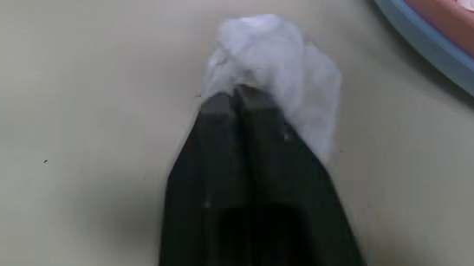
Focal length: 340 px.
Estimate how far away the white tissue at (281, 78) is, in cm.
9.9
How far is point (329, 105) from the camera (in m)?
0.10
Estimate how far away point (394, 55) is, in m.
0.12
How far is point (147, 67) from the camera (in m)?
0.13
